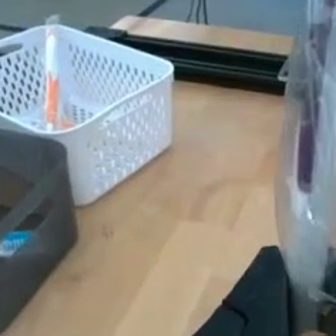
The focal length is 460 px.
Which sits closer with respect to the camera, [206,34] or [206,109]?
[206,109]

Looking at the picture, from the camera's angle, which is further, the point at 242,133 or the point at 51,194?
the point at 242,133

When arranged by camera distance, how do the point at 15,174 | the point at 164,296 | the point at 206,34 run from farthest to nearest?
1. the point at 206,34
2. the point at 15,174
3. the point at 164,296

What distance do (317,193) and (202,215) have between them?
1.035ft

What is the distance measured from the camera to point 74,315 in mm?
339

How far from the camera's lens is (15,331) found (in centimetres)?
33.6

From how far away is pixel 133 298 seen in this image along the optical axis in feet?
1.13

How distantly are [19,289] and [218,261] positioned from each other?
142 millimetres

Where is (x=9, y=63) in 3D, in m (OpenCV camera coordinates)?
(-0.160, -0.108, 0.521)

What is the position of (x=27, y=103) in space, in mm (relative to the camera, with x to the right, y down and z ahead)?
(-149, -70, 547)

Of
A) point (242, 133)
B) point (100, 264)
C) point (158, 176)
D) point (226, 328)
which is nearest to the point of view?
point (226, 328)

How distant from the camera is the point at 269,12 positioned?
9.631 feet

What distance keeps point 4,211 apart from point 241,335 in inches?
15.69

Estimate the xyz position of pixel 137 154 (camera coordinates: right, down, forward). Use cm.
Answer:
(-2.6, -1.2, 44.5)

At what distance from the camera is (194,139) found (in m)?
0.49

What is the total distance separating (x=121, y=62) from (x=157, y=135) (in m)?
0.09

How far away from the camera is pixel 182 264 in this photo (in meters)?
0.36

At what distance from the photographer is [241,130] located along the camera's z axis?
0.50 m

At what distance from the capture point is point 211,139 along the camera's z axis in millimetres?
490

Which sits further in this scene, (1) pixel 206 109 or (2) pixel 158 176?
(1) pixel 206 109

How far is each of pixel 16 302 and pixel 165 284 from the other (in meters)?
0.10

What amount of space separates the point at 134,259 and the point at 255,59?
0.33 metres

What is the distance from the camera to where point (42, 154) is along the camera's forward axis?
1.241 feet
